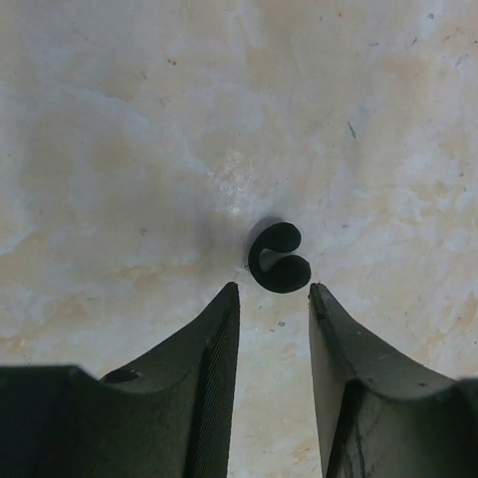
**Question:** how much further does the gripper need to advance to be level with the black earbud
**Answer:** Around 1.5 cm.

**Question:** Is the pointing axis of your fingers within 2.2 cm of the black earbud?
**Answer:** Yes.

